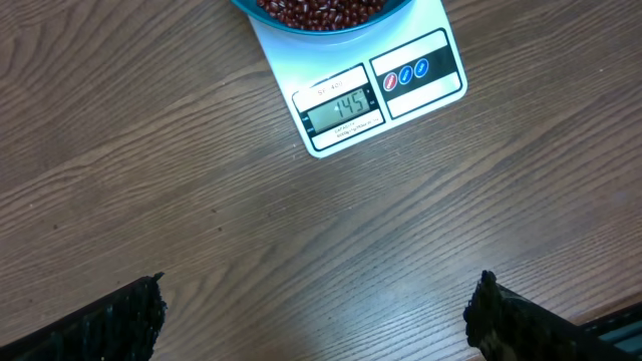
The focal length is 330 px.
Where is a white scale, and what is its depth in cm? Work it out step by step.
Pixel: (366, 78)
Opposite edges: (281, 91), (447, 19)
Apparent size = sqrt((447 - 281)**2 + (91 - 19)**2) = 181 px
True size ~ 15.3 cm
Depth = focal length * true size / apparent size = 330 * 15.3 / 181 = 27.9 cm
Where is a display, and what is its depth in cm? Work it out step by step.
Pixel: (348, 105)
Opposite edges: (312, 122), (365, 99)
Apparent size = sqrt((365 - 312)**2 + (122 - 99)**2) = 58 px
True size ~ 5.1 cm
Depth = focal length * true size / apparent size = 330 * 5.1 / 58 = 29.0 cm
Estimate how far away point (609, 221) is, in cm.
31.0
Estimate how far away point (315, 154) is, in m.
0.297
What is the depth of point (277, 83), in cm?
30.4
